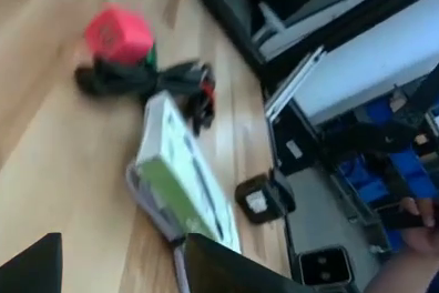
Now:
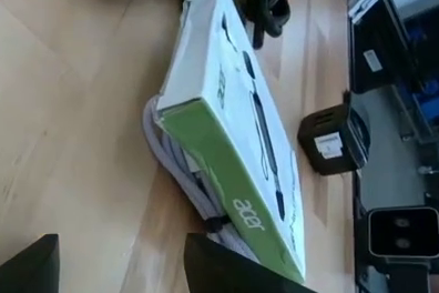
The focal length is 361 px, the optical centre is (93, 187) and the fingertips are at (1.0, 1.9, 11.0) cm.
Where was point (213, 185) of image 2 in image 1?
[173, 213]
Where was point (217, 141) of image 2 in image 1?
[171, 180]
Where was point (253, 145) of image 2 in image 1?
[195, 188]
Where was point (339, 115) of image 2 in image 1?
[260, 180]
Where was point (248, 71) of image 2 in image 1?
[189, 146]
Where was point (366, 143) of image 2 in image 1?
[288, 204]
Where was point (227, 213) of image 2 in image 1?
[184, 233]
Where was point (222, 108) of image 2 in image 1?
[173, 162]
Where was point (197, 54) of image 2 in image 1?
[156, 133]
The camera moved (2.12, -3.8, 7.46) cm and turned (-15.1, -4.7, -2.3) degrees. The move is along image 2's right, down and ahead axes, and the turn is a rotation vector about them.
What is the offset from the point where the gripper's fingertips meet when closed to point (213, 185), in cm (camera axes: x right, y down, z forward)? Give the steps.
Same point in image 1: (173, 213)
Lens distortion: small
Without the rotation = (173, 213) rotated by (15.1, 4.7, 2.3) degrees = (207, 120)
Disparity in y = 120 - 185 = -65 px
Pixels from centre = 120 - 187 = -67 px
Depth = (focal length * move down - pixels from centre * move ahead) / disparity = (361 * (-3.8) - (-67) * 7.46) / (-65) = (-1371.8 - (-499.82)) / (-65) = -871.98 / (-65) = 13.4 cm
Right of the camera = (x - centre x) * depth / focal length = (213 - 93) * 13.4 / 361 = 4.5 cm
Down from the camera = (y - centre y) * depth / focal length = (185 - 187) * 13.4 / 361 = -0.1 cm
From the fingertips = (right, down, depth) - fingertips = (4.5, -0.1, 13.4) - (1.0, 1.9, 11.0) = (3.5, -2.0, 2.4) cm
Between the fingers? no
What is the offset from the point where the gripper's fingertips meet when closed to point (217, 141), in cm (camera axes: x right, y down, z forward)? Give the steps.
Same point in image 1: (171, 180)
Lens distortion: small
Without the rotation = (171, 180) rotated by (15.1, 4.7, 2.3) degrees = (209, 85)
Disparity in y = 85 - 141 = -56 px
Pixels from centre = 85 - 187 = -102 px
Depth = (focal length * move down - pixels from centre * move ahead) / disparity = (361 * (-3.8) - (-102) * 7.46) / (-56) = (-1371.8 - (-760.92)) / (-56) = -610.88 / (-56) = 10.9 cm
Right of the camera = (x - centre x) * depth / focal length = (217 - 93) * 10.9 / 361 = 3.7 cm
Down from the camera = (y - centre y) * depth / focal length = (141 - 187) * 10.9 / 361 = -1.4 cm
From the fingertips = (right, down, depth) - fingertips = (3.7, -1.4, 10.9) - (1.0, 1.9, 11.0) = (2.7, -3.3, -0.1) cm
Between the fingers? no
